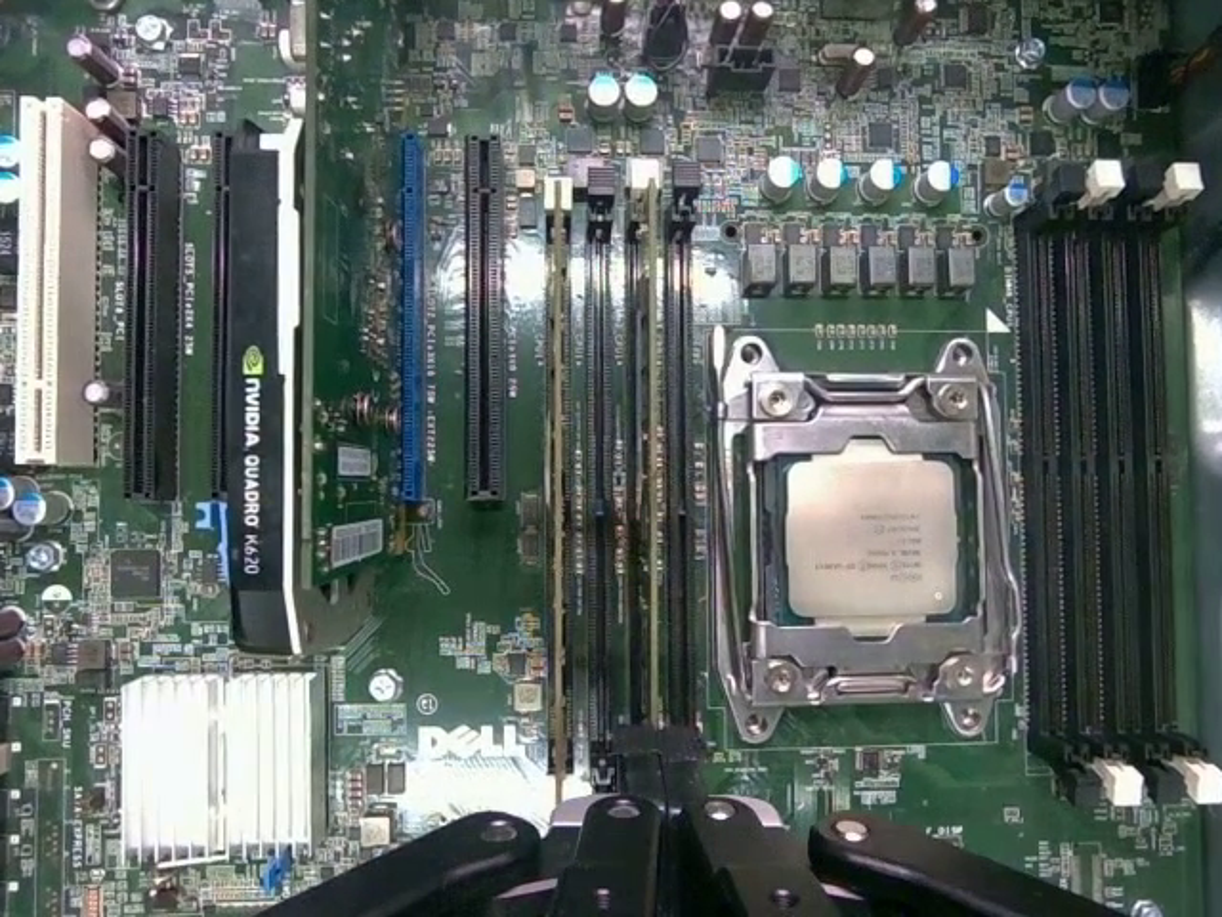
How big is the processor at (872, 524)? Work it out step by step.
Real size: about 4.7 cm
Opposite edges: (872, 440), (872, 629)
Size in the image = 629 - 440 = 189 px
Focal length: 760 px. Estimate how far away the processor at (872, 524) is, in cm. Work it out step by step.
Distance from the camera = focal length * real size / size in the image = 760 * 4.7 / 189 = 18.9 cm
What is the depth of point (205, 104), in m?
0.190
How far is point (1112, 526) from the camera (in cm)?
19.5
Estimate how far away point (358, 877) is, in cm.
9.2
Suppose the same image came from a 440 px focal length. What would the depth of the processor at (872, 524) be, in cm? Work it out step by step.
Distance from the camera = focal length * real size / size in the image = 440 * 4.7 / 189 = 10.9 cm
